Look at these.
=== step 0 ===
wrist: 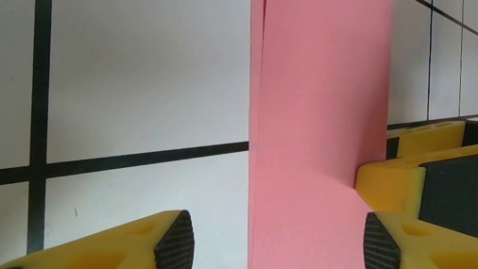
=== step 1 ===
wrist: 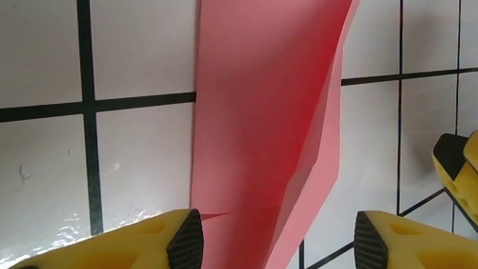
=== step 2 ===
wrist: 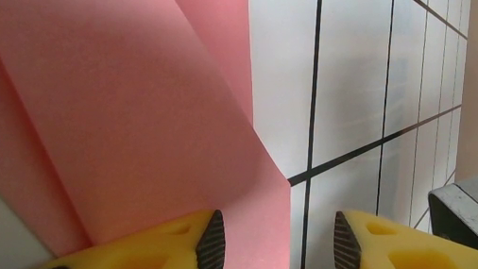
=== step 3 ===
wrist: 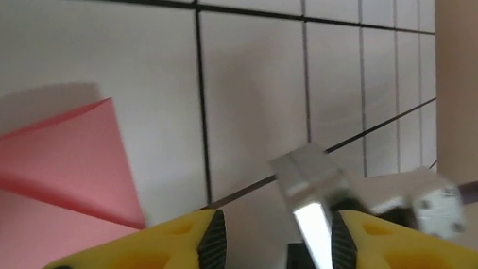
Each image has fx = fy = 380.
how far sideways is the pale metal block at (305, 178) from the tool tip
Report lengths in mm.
right: 10 mm
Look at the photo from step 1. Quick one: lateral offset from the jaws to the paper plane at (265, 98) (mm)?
left: 5 mm
